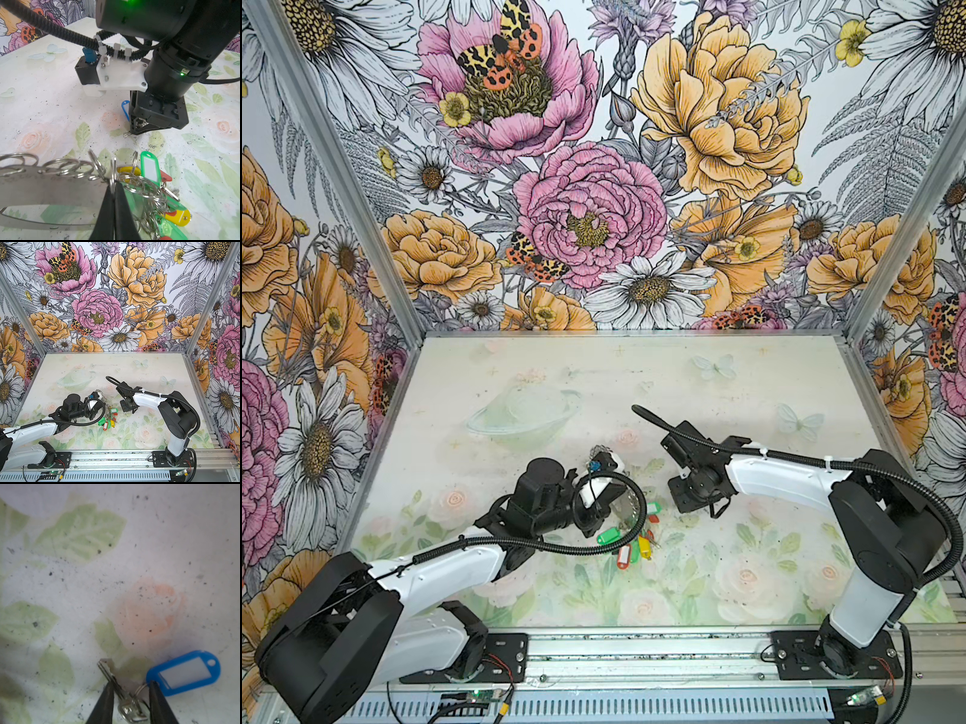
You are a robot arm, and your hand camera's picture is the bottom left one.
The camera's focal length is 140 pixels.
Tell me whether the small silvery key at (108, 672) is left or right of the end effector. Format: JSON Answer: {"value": "left"}
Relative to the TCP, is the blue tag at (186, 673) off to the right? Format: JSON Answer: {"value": true}
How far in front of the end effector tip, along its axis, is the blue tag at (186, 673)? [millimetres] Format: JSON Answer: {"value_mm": 7}
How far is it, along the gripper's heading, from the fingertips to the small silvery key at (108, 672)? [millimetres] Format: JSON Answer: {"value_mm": 7}
